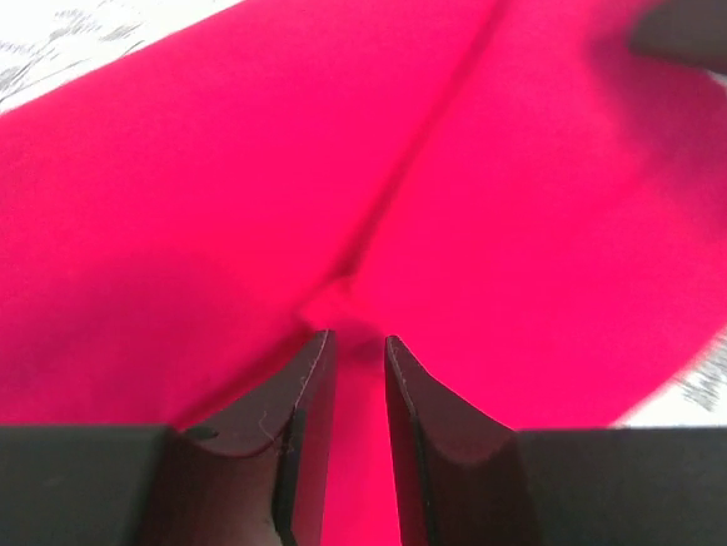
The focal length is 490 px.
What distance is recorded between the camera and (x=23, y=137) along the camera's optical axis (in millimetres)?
140

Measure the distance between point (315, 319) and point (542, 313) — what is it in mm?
96

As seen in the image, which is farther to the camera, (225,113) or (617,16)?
(617,16)

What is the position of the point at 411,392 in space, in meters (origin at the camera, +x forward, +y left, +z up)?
(0.095, -0.009, -0.023)

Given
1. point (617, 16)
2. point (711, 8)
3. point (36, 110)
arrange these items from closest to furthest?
1. point (36, 110)
2. point (711, 8)
3. point (617, 16)

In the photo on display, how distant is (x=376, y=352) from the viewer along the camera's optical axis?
0.590ft

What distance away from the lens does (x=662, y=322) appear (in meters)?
0.221

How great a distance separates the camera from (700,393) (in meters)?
0.244

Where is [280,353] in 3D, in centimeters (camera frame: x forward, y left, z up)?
(16.9, 2.9, -2.8)

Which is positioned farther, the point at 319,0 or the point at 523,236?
the point at 523,236

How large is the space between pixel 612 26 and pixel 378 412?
0.183 metres

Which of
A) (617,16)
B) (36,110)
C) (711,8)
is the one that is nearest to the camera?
(36,110)

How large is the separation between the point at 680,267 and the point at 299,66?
18.7cm

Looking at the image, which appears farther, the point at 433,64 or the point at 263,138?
the point at 433,64

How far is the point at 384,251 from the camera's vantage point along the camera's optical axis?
0.177m

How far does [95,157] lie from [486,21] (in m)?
0.149

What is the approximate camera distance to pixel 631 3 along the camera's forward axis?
205 mm

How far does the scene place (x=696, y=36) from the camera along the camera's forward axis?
0.560ft

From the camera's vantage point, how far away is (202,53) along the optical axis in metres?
0.156

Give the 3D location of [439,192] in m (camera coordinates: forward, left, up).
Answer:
(0.184, -0.028, 0.030)

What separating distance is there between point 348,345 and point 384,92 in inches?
3.60

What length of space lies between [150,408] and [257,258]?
59 millimetres

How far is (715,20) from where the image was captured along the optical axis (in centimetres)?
16.7
